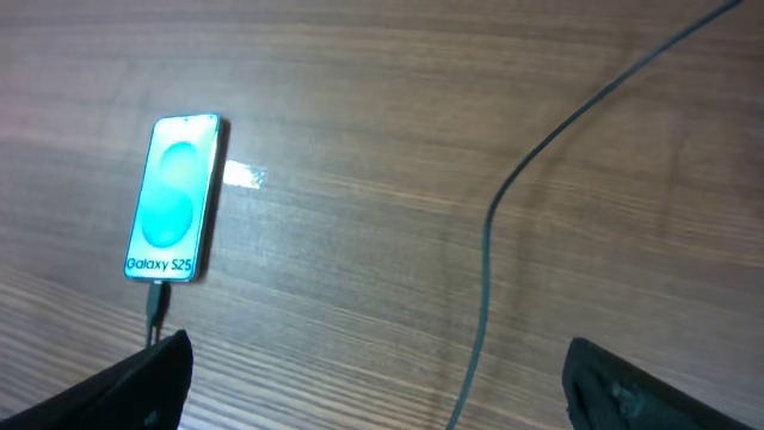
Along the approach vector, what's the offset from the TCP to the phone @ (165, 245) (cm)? 19.9 centimeters along the approach axis.
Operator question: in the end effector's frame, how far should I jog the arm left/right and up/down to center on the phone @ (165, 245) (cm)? In the gripper's frame, pointing the fingers straight at the phone @ (165, 245) calls for a shift of 17.3 centimeters to the left and 8.1 centimeters down.
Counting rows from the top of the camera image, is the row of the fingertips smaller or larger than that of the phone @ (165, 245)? The row number is larger for the fingertips.
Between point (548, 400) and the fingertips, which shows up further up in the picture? In the picture, the fingertips appear further up.
